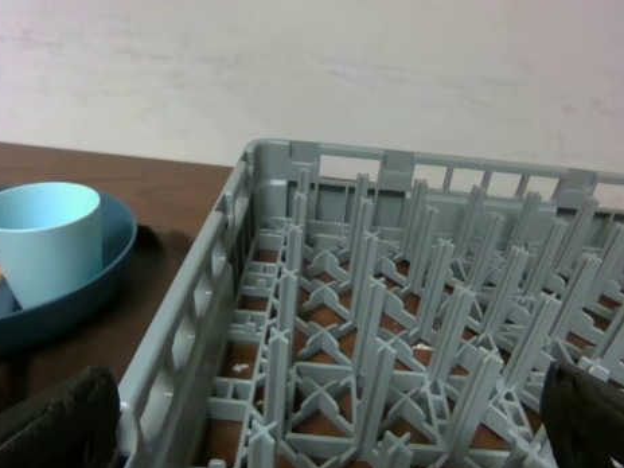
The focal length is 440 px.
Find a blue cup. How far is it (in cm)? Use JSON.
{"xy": [47, 256], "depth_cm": 28.5}
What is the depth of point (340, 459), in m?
0.241
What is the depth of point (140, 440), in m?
0.173
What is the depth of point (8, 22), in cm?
53.3
